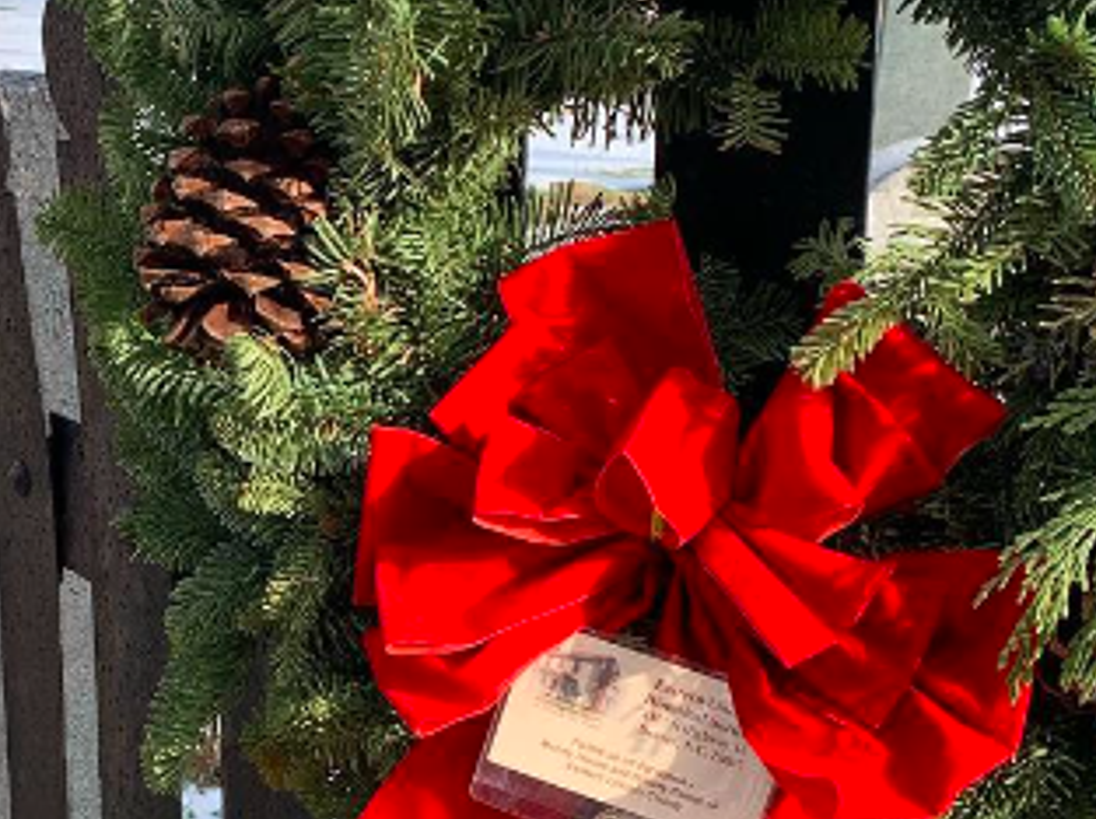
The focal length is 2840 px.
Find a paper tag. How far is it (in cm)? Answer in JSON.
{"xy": [628, 754], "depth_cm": 92.7}
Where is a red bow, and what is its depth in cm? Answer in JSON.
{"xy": [817, 708], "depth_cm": 89.4}
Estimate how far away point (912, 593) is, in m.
0.88
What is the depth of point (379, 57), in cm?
90.7
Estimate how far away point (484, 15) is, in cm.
92.6
